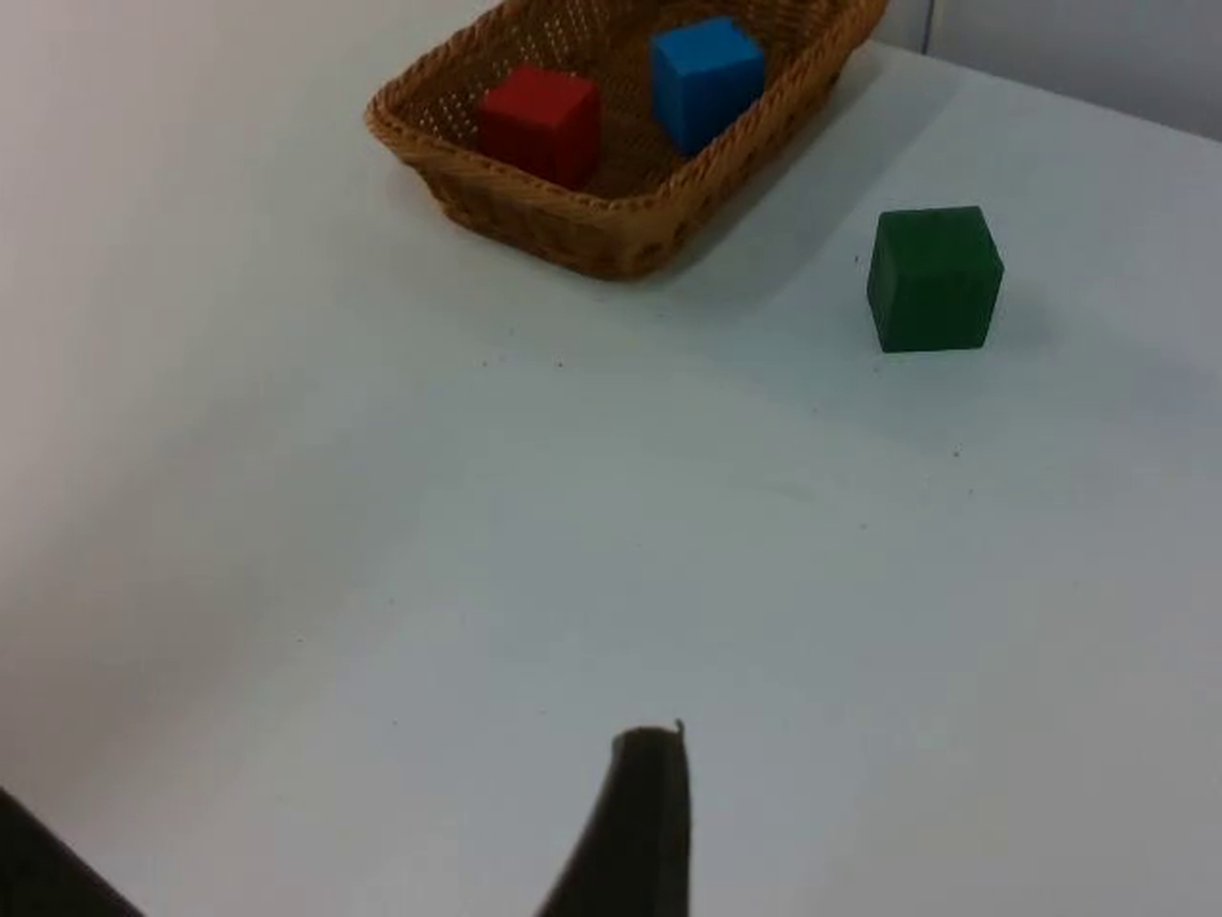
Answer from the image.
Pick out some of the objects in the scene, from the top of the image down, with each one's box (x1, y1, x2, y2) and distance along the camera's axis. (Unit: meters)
- brown wicker basket: [367, 0, 886, 279], 0.557 m
- blue cube: [651, 17, 766, 157], 0.640 m
- red cube: [477, 65, 601, 189], 0.614 m
- green cube: [869, 206, 1004, 353], 0.539 m

